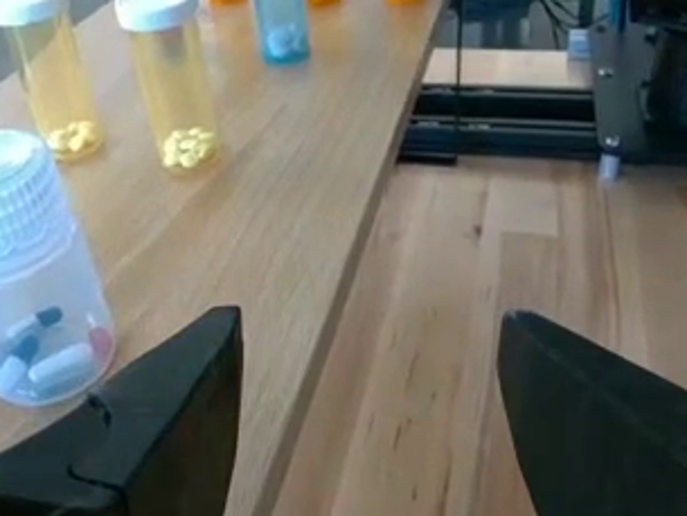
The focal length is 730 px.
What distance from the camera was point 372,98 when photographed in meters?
0.290

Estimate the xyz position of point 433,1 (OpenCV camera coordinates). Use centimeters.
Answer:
(4.6, -13.1, 36.7)

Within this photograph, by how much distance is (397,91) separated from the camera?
294 mm

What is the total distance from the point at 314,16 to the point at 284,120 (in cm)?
10.6

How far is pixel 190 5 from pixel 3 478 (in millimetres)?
199

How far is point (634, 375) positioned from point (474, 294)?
32.6 cm

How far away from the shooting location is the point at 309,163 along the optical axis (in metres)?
0.254

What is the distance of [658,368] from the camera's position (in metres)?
0.358

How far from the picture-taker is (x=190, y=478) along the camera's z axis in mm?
76

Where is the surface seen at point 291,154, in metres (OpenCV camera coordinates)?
(-0.019, -0.037, 0.261)

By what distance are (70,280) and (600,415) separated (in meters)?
0.127

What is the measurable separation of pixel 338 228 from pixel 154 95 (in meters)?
0.081

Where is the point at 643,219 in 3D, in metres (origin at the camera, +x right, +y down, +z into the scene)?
(0.182, -0.024, 0.448)

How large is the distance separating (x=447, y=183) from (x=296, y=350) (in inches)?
13.03

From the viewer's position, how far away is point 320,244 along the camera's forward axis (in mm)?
217

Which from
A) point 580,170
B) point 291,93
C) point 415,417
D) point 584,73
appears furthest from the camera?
point 584,73

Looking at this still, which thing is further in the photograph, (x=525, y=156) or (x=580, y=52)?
(x=580, y=52)

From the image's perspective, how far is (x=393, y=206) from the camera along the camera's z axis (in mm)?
481

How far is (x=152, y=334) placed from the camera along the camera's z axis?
19.3cm

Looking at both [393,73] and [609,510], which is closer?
[609,510]

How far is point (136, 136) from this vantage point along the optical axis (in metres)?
0.280

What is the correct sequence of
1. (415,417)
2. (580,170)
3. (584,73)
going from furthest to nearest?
(584,73), (580,170), (415,417)

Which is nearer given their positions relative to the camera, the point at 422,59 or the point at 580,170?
the point at 422,59
